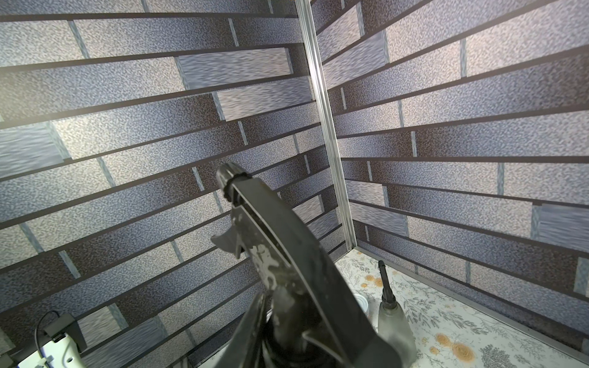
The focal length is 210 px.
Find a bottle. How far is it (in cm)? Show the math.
Location: (395, 332)
Edge pixels: (378, 320), (402, 310)
Size in pixels = sqrt((402 - 378)**2 + (320 - 310)**2) = 26 px
True size ~ 5.9 cm
Depth = focal length * true size / size in pixels = 210 * 5.9 / 26 = 47.7 cm
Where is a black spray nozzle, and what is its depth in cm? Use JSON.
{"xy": [389, 300], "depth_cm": 45.9}
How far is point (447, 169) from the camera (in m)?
0.54
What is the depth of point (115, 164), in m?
0.51
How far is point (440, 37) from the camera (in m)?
0.46
